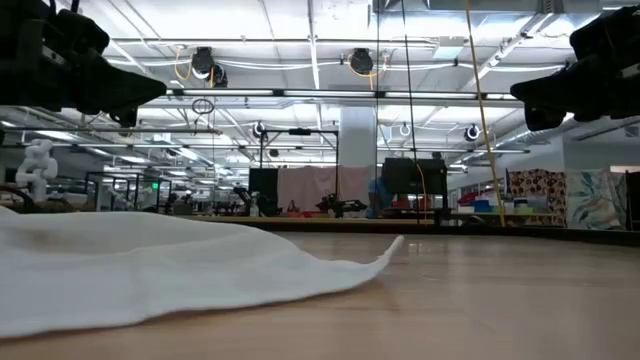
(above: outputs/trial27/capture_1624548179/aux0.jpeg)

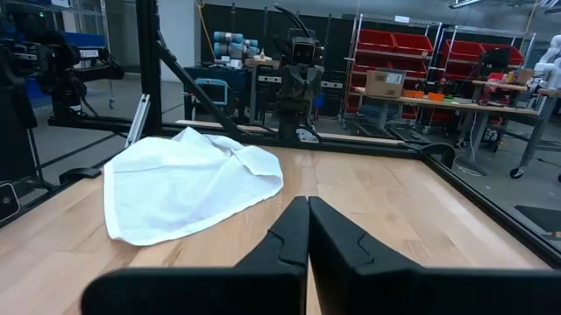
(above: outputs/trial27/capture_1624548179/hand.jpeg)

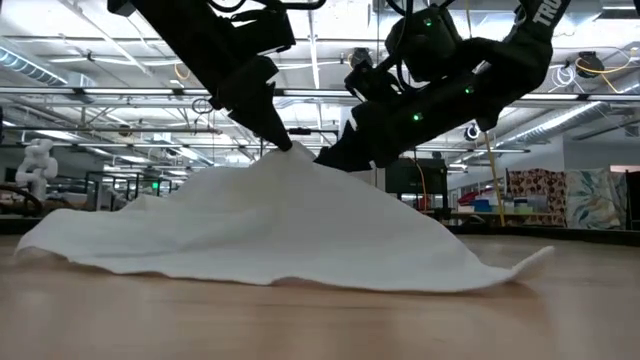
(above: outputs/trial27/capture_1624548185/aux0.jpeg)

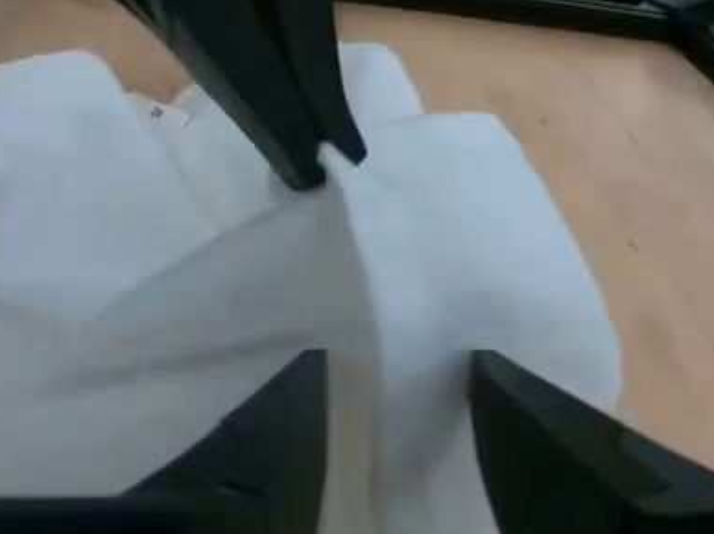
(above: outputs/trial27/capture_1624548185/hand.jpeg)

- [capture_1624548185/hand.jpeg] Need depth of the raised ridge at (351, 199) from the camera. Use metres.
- ~0.10 metres
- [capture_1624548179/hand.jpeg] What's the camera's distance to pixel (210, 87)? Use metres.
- ~2.46 metres
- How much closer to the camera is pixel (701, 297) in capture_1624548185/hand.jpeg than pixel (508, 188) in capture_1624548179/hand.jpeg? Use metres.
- 2.35 metres
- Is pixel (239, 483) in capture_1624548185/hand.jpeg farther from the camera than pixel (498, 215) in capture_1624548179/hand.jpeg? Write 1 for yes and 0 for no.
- 0
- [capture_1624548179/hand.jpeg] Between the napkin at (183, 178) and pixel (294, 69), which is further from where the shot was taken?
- pixel (294, 69)
